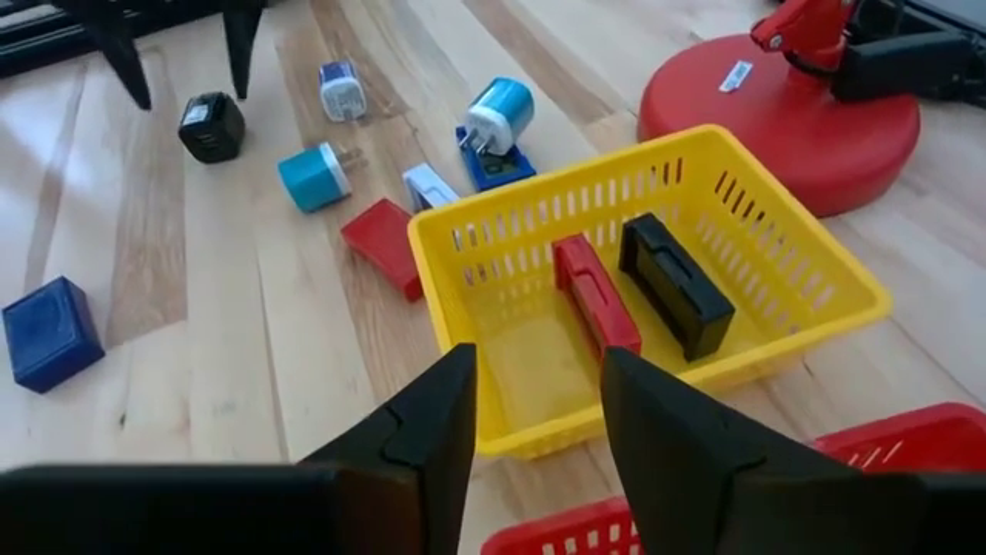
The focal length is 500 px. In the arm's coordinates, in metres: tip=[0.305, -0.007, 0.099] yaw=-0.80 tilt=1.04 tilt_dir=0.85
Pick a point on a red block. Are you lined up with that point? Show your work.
Red block: at (595, 296)
Spot straight below the gripper: (562, 504)
Offset right in the picture ≈ 0.022 m
Offset up in the picture ≈ 0.072 m
Picture right, in the arm's axes = (cos(yaw), sin(yaw)) = (cos(-0.80), sin(-0.80)) = (0.697, -0.717)
Picture up, in the arm's axes = (-sin(yaw), cos(yaw)) = (0.717, 0.697)
Move = offset right × picture right + offset up × picture up = 0.022 × (0.697, -0.717) + 0.072 × (0.717, 0.697) = (0.067, 0.034) m
Target = tip + move = (0.305, -0.007) + (0.067, 0.034) = (0.372, 0.027) m
Distance to move = √(0.067² + 0.034²) = 0.075 m
Lined up (within 0.02 m)? 0.075 ≥ 0.02, so no
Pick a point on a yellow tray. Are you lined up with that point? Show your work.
Yellow tray: at (801, 264)
Spot straight below the gripper: (562, 504)
Offset right in the picture ≈ 0.104 m
Offset up in the picture ≈ 0.076 m
Picture right, in the arm's axes = (cos(yaw), sin(yaw)) = (cos(-0.80), sin(-0.80)) = (0.697, -0.717)
Picture up, in the arm's axes = (-sin(yaw), cos(yaw)) = (0.717, 0.697)
Move = offset right × picture right + offset up × picture up = 0.104 × (0.697, -0.717) + 0.076 × (0.717, 0.697) = (0.127, -0.022) m
Target = tip + move = (0.305, -0.007) + (0.127, -0.022) = (0.432, -0.029) m
Distance to move = √(0.127² + (-0.022)²) = 0.129 m
Lined up (within 0.02 m)? 0.129 ≥ 0.02, so no
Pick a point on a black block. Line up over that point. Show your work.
Black block: at (675, 284)
Spot straight below the gripper: (562, 504)
Offset right in the picture ≈ 0.055 m
Offset up in the picture ≈ 0.077 m
Picture right, in the arm's axes = (cos(yaw), sin(yaw)) = (cos(-0.80), sin(-0.80)) = (0.697, -0.717)
Picture up, in the arm's axes = (-sin(yaw), cos(yaw)) = (0.717, 0.697)
Move = offset right × picture right + offset up × picture up = 0.055 × (0.697, -0.717) + 0.077 × (0.717, 0.697) = (0.094, 0.014) m
Target = tip + move = (0.305, -0.007) + (0.094, 0.014) = (0.399, 0.007) m
Distance to move = √(0.094² + 0.014²) = 0.095 m
Lined up already (within 0.02 m)? 0.095 ≥ 0.02, so no
